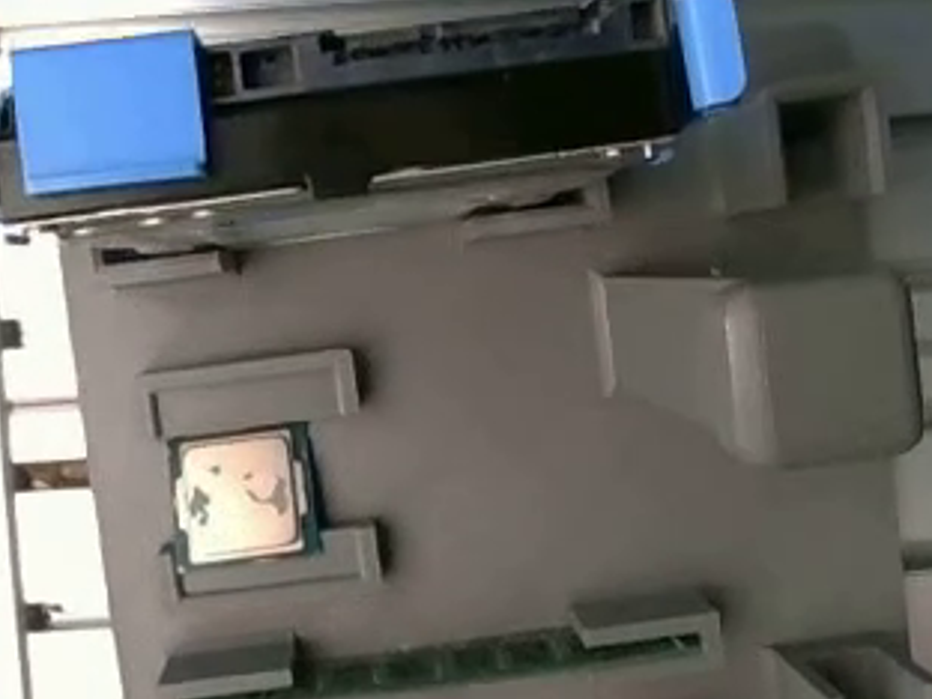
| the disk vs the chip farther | the chip |
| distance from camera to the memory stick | 31cm |
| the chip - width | 4cm |
